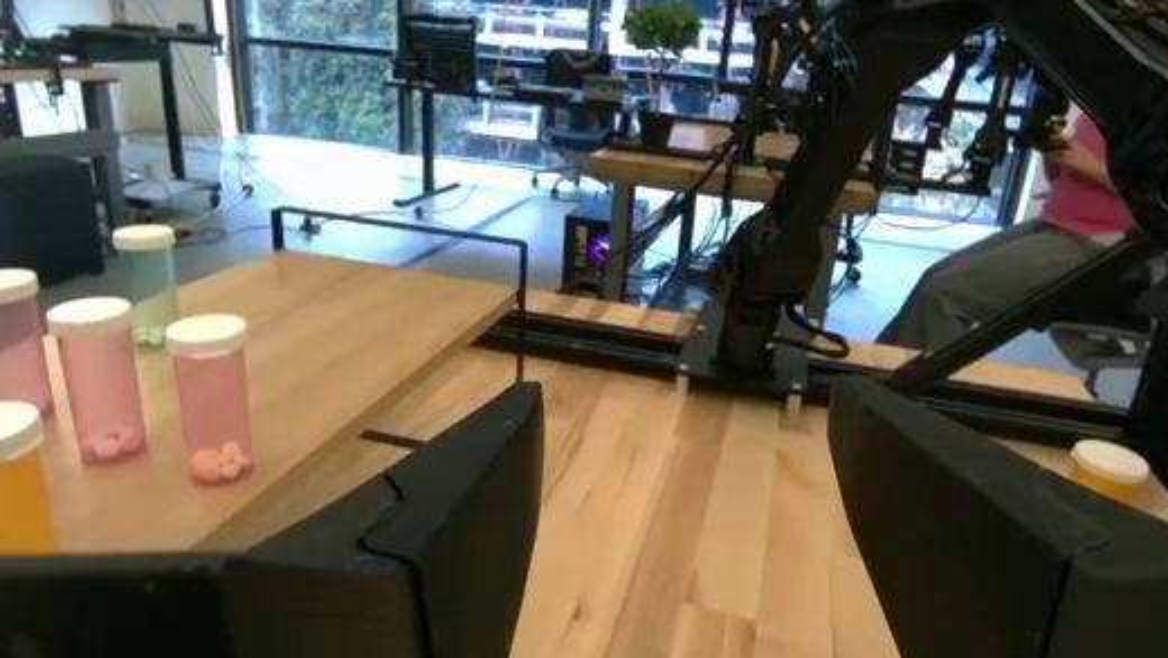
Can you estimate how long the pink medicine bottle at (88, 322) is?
about 6.6 cm
